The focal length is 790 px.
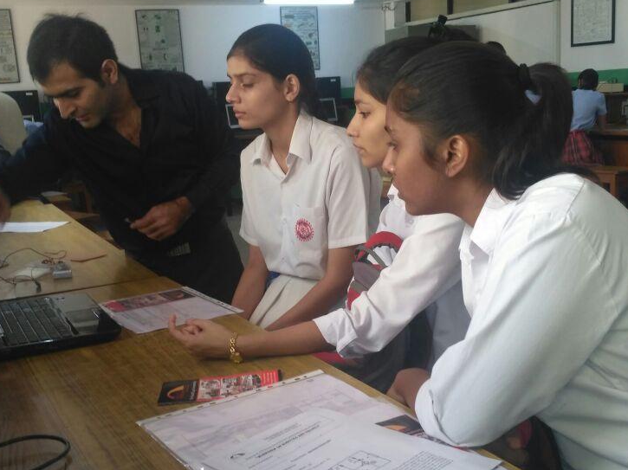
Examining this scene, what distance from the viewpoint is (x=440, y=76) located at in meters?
1.18

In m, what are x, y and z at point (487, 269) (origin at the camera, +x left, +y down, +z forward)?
(-0.25, 0.05, 1.13)

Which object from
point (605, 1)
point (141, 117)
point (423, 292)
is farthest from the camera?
point (605, 1)

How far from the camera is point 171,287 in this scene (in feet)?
6.57

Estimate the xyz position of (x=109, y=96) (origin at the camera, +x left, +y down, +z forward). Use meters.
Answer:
(0.58, -0.39, 2.26)

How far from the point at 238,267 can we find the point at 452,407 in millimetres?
1672

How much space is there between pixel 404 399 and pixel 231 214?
22.7 feet

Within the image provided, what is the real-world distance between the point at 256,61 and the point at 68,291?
2.50 feet

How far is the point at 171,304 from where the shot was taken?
1.83 meters

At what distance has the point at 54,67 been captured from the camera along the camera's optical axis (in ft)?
6.95

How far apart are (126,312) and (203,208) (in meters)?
0.75

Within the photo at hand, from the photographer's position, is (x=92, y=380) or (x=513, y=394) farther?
(x=92, y=380)

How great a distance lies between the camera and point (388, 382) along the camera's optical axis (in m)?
1.62

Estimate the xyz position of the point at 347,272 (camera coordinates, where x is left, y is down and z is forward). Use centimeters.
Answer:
(-8, 9, 193)

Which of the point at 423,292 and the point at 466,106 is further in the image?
the point at 423,292

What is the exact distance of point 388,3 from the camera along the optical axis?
38.6 feet

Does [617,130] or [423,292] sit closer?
[423,292]

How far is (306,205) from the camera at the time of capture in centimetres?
199

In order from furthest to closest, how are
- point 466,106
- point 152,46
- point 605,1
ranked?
point 152,46, point 605,1, point 466,106

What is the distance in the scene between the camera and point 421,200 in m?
1.24

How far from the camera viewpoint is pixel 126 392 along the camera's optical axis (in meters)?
1.30

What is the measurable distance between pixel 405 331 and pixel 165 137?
3.54ft

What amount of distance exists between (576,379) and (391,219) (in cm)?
79
